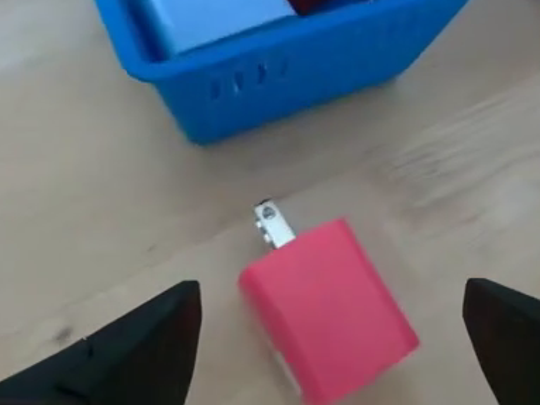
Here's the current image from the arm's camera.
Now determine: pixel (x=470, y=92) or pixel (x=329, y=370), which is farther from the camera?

I think pixel (x=470, y=92).

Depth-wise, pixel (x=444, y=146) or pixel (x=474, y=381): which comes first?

Pixel (x=474, y=381) is closer.

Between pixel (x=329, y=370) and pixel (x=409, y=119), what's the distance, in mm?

They're about 104 millimetres apart.

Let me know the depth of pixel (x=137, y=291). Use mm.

It's 140 millimetres away.

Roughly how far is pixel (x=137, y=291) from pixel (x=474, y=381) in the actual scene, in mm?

Looks like 105 millimetres.

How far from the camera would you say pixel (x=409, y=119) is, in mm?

The depth is 170 millimetres.

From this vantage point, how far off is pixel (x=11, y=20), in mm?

About 183 millimetres from the camera.

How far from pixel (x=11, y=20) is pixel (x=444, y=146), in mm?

About 174 millimetres.

